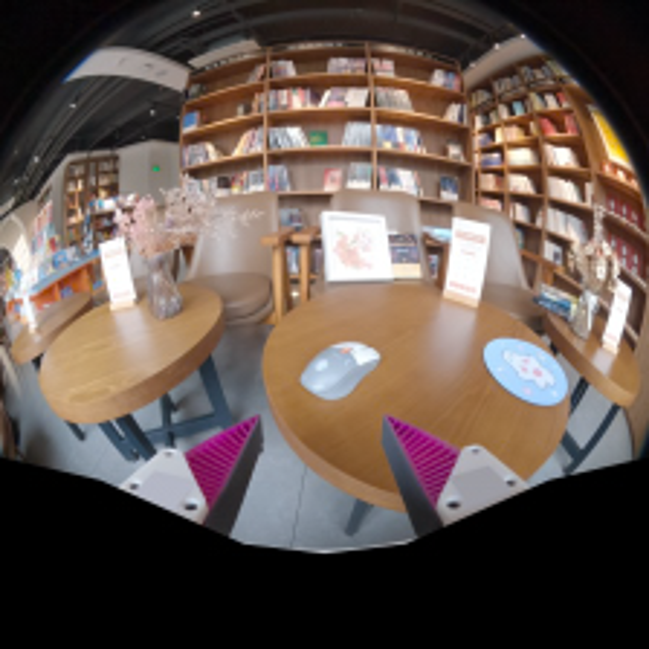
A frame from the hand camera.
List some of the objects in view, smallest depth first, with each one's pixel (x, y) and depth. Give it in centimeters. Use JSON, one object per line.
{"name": "gray computer mouse", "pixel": [337, 369], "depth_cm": 31.9}
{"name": "round blue mouse pad", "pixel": [528, 372], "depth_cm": 33.1}
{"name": "glass vase", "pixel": [163, 296], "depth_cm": 49.3}
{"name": "white table sign", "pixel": [114, 253], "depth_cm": 51.0}
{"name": "white table sign", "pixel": [470, 239], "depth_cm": 53.1}
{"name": "white framed picture", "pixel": [357, 247], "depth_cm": 99.9}
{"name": "beige chair", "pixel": [505, 285], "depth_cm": 106.2}
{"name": "book", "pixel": [404, 247], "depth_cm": 106.6}
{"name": "beige chair", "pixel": [401, 212], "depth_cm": 109.8}
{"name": "beige chair", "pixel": [247, 268], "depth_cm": 117.6}
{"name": "book", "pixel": [317, 137], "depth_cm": 172.2}
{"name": "book", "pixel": [447, 183], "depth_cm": 175.0}
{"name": "book", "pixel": [331, 175], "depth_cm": 192.5}

